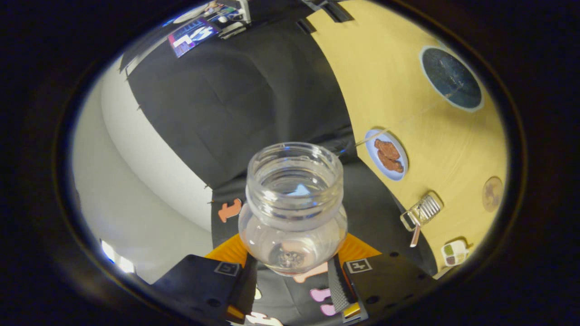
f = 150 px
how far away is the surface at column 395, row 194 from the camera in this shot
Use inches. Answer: approx. 21.7 inches
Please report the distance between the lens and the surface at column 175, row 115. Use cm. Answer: approx. 94.8 centimetres
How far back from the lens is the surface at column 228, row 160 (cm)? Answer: approx. 131.7 centimetres
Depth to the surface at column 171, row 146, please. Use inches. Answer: approx. 46.5 inches
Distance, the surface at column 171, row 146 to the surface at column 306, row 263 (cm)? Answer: approx. 175.7 centimetres
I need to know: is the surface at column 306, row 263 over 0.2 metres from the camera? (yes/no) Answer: no
